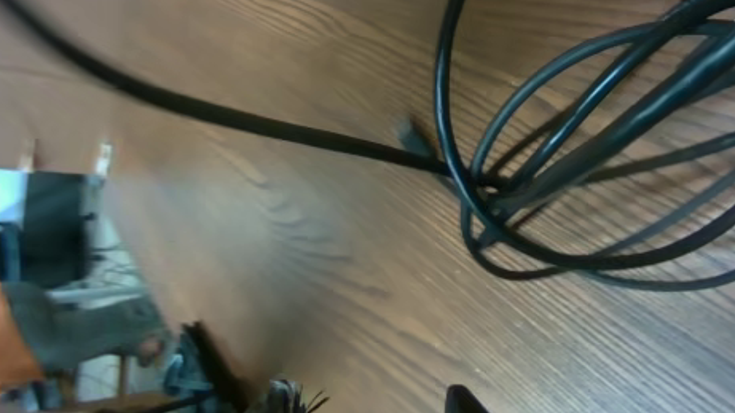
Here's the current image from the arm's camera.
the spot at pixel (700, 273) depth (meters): 0.22
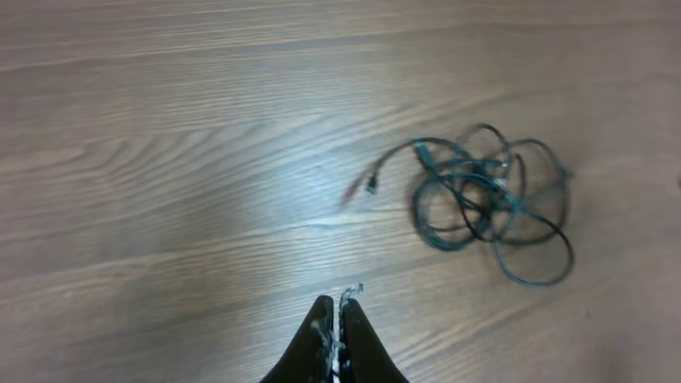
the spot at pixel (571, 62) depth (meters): 0.50
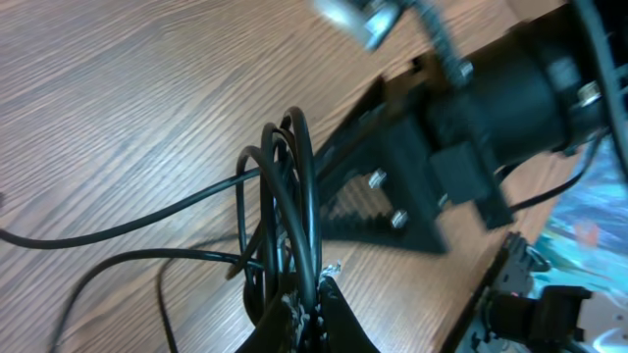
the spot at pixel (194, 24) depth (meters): 0.41
